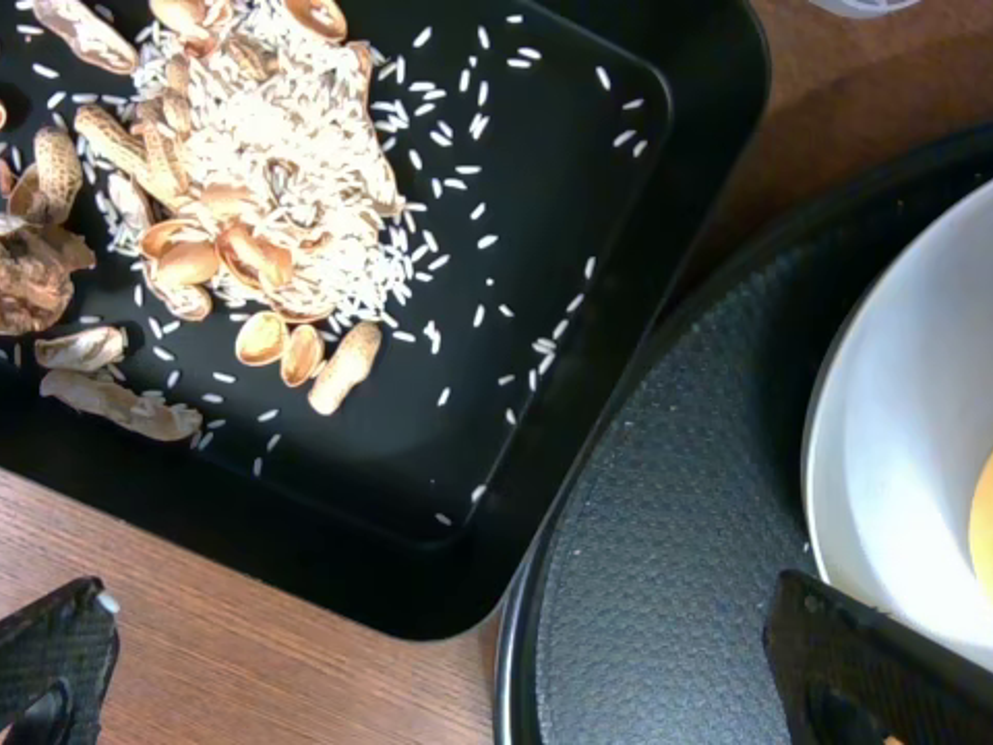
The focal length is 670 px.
- Checking alignment with the black tray located at (x=358, y=528): does the arm go left or right?
- Left
- how much further forward from the fingertips to the black tray located at (x=358, y=528)
- 10.6 cm
